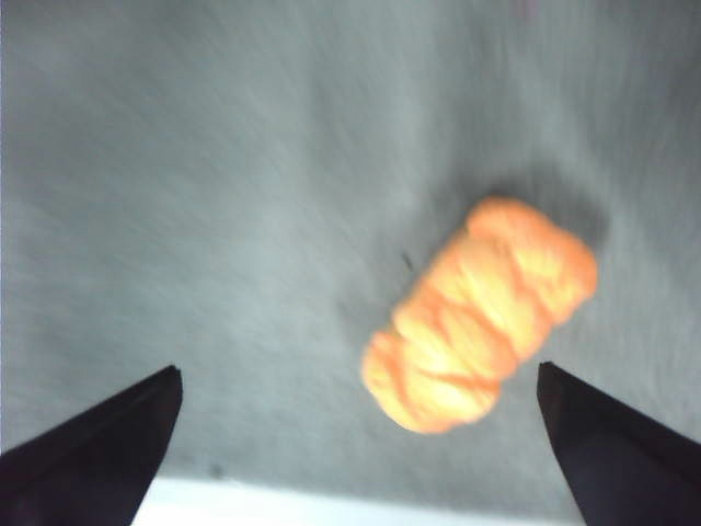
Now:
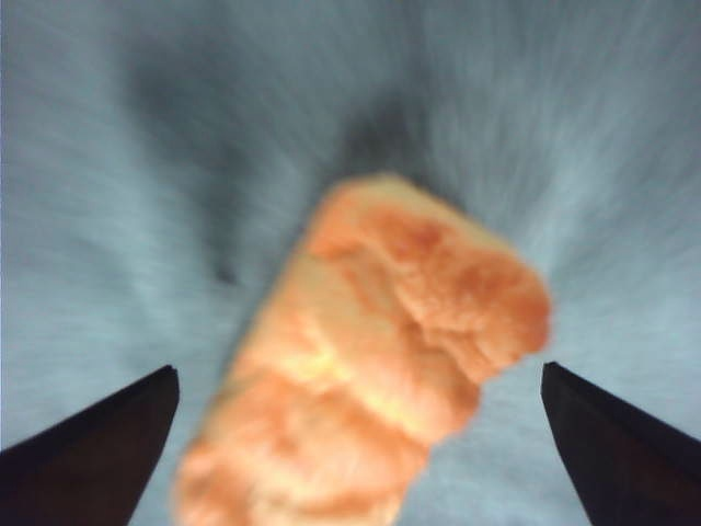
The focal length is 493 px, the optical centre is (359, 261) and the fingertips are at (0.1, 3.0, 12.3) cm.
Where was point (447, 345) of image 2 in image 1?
[537, 286]
